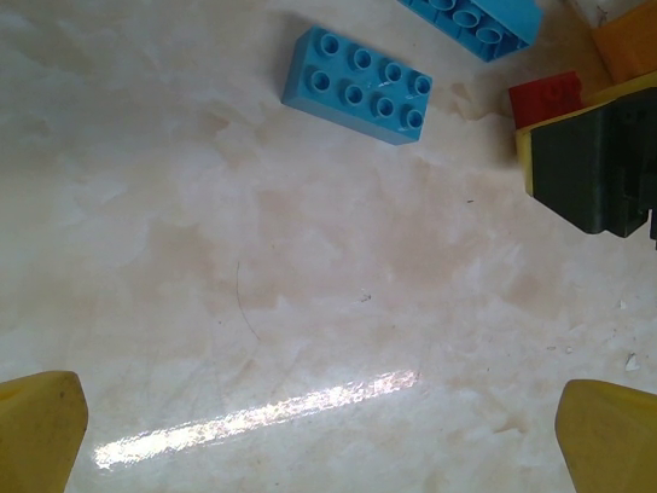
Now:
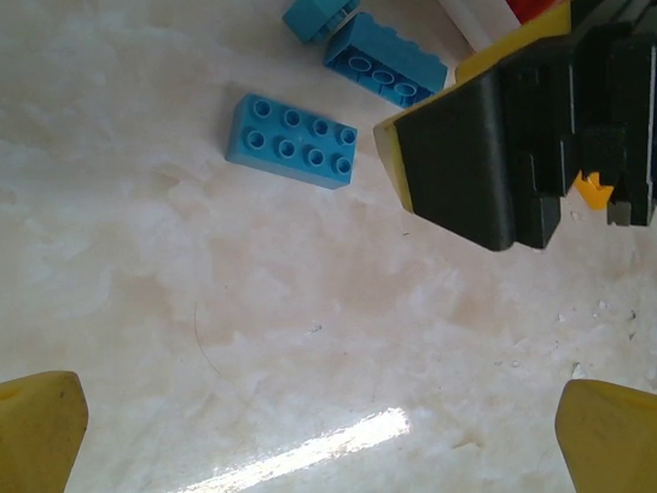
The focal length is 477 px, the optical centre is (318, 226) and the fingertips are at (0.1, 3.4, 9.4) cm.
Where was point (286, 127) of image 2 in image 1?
[354, 70]
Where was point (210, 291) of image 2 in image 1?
[255, 249]
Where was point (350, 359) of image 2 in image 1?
[398, 333]
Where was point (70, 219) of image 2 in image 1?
[107, 158]
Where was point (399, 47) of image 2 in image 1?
out of view
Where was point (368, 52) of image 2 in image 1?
out of view
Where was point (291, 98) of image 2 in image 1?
[360, 35]
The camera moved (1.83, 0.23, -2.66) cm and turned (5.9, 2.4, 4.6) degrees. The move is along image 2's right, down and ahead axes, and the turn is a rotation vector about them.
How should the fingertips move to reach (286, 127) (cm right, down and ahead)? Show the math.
Match in image 1: (354, 70)
Lens distortion: small
Without the rotation = (354, 70) rotated by (-5.9, -2.4, -4.6) degrees = (323, 121)
Disparity in x = 323 − 286 = 37 px
Pixels from centre = 323 − 318 = 5 px
Depth = (focal length × move right − pixels from centre × move ahead) / disparity = (477 × 1.83 − 5 × (-2.66)) / 37 = (872.91 − (-13.3)) / 37 = 886.21 / 37 = 24.0 cm
Right of the camera = (x − centre x) × depth / focal length = (286 − 318) × 24.0 / 477 = -1.6 cm
Down from the camera = (y − centre y) × depth / focal length = (127 − 226) × 24.0 / 477 = -5.0 cm
From the fingertips = (right, down, depth) − fingertips = (-1.6, -5.0, 24.0) − (0.1, 3.4, 9.4) = (-1.7, -8.4, 14.6) cm
Would the fingertips close on that exact spot? no
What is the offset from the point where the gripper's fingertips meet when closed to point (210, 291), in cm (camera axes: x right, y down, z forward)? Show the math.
Match in image 1: (255, 249)
Lens distortion: small
Without the rotation = (255, 249) rotated by (-5.9, -2.4, -4.6) degrees = (238, 305)
Disparity in x = 238 − 210 = 28 px
Pixels from centre = 238 − 318 = -80 px
Depth = (focal length × move right − pixels from centre × move ahead) / disparity = (477 × 1.83 − (-80) × (-2.66)) / 28 = (872.91 − 212.8) / 28 = 660.11 / 28 = 23.6 cm
Right of the camera = (x − centre x) × depth / focal length = (210 − 318) × 23.6 / 477 = -5.3 cm
Down from the camera = (y − centre y) × depth / focal length = (291 − 226) × 23.6 / 477 = 3.2 cm
From the fingertips = (right, down, depth) − fingertips = (-5.3, 3.2, 23.6) − (0.1, 3.4, 9.4) = (-5.4, -0.2, 14.2) cm
Would the fingertips close on that exact spot? no
